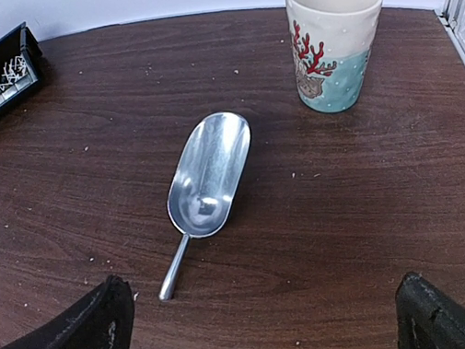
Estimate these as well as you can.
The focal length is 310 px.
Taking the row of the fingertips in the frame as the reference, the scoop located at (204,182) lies above it.
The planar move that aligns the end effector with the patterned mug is 0.068 m to the right and 0.035 m up.
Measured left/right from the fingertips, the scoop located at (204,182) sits 0.050 m to the left.
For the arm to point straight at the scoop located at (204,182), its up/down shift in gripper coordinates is 0.068 m down.
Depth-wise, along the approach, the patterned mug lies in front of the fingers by 0.220 m.
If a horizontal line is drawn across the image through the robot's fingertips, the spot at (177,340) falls below it.
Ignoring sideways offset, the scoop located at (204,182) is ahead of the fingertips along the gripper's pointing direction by 0.173 m.
